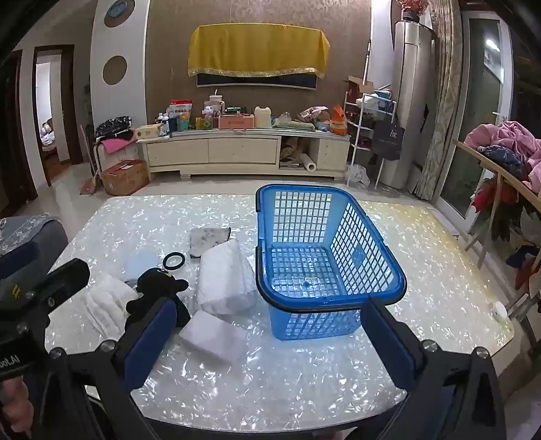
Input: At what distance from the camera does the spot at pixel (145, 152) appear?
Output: 159.0 centimeters
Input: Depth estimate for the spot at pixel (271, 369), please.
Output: 25.1 centimeters
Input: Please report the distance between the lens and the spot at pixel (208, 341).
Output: 26.3 centimeters
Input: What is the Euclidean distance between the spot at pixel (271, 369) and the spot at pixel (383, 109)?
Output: 191.5 centimeters
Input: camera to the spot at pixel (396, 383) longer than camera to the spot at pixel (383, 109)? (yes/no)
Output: no
